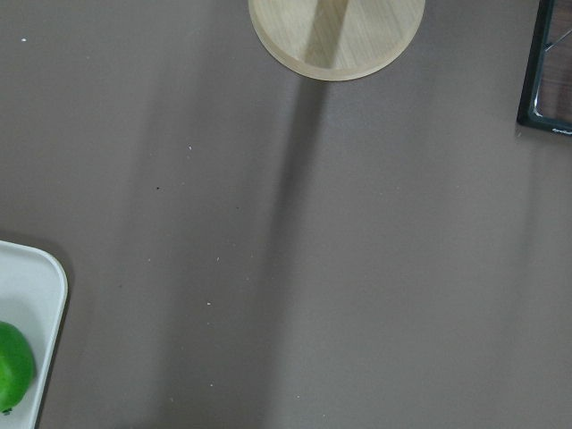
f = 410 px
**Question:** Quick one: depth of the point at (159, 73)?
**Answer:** Around 35.8 cm.

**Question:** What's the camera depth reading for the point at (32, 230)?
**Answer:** Around 34.9 cm.

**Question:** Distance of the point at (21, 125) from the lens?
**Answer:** Around 35.9 cm.

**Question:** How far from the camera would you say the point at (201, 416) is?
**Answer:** Around 32.9 cm.

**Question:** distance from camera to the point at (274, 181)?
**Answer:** Around 34.5 cm.

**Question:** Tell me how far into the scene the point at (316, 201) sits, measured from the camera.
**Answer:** Around 34.2 cm.

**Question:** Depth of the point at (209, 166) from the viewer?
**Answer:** Around 34.8 cm.

